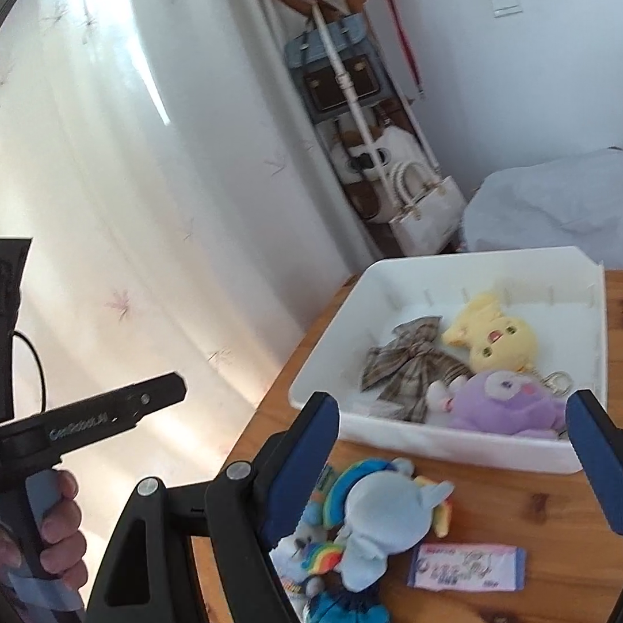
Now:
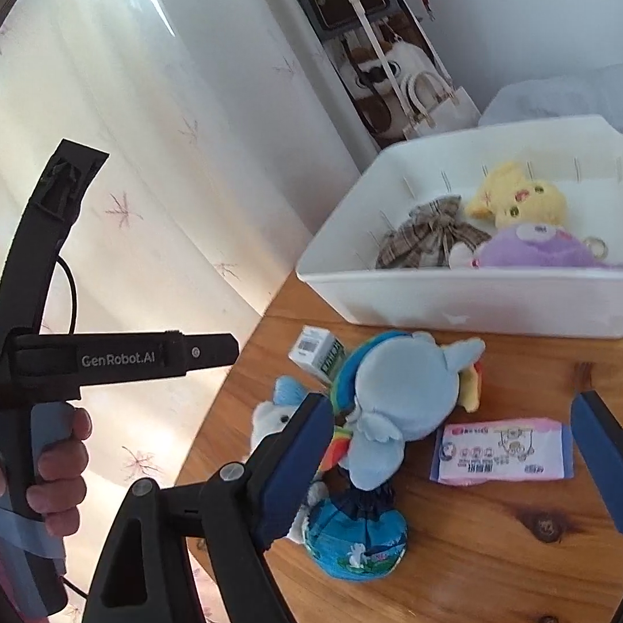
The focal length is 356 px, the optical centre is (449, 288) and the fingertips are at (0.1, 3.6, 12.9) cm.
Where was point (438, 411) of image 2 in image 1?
[415, 534]
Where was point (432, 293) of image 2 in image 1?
[411, 437]
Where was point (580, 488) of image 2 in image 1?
[529, 595]
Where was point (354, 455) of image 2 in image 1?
[345, 564]
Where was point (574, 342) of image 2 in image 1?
[532, 475]
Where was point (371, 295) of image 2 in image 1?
[357, 428]
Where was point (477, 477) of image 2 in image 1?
[445, 587]
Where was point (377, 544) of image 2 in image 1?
out of view
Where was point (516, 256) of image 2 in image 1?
[484, 415]
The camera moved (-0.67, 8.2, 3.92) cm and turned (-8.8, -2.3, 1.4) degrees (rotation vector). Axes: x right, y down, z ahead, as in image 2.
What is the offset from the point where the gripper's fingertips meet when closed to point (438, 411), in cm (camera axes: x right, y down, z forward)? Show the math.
Match in image 1: (415, 534)
Lens distortion: too large to triangulate
Depth by eye ≈ 22.0 cm
Right of the camera ≈ -0.8 cm
Down from the camera ≈ 8.0 cm
Offset = (right, down, depth) − fingertips = (-0.8, 8.0, 22.0) − (0.1, 3.6, 12.9) = (-0.9, 4.4, 9.1) cm
If I closed now, would that point be between the fingertips? no
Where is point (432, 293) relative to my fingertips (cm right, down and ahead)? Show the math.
Match in image 1: (411, 437)
Lens distortion: too large to triangulate
Depth by eye ≈ 27.3 cm
Right of the camera = (x − centre x) × depth / focal length = (432 − 449) × 27.3 / 356 = -1.3 cm
Down from the camera = (y − centre y) × depth / focal length = (293 − 288) × 27.3 / 356 = 0.4 cm
Offset = (right, down, depth) − fingertips = (-1.3, 0.4, 27.3) − (0.1, 3.6, 12.9) = (-1.4, -3.2, 14.4) cm
If I closed now, would that point be between the fingertips? no
